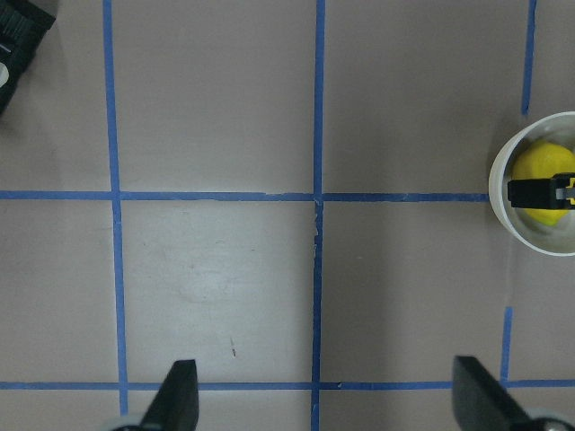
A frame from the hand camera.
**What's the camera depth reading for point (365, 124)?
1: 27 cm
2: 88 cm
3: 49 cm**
3

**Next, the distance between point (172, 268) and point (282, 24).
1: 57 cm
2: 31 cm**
2

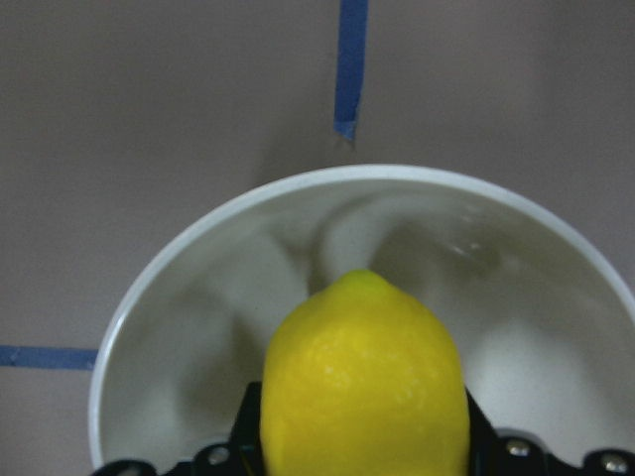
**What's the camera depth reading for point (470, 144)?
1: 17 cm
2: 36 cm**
1

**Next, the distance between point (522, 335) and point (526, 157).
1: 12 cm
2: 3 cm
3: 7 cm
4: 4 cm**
3

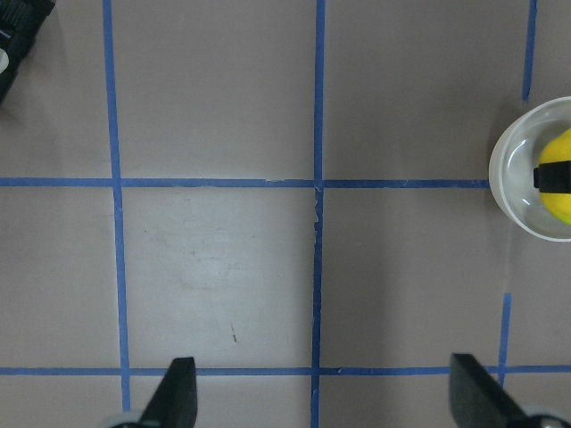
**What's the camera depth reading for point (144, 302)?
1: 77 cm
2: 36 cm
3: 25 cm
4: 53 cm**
4

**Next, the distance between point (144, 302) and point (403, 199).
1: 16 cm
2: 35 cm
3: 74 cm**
2

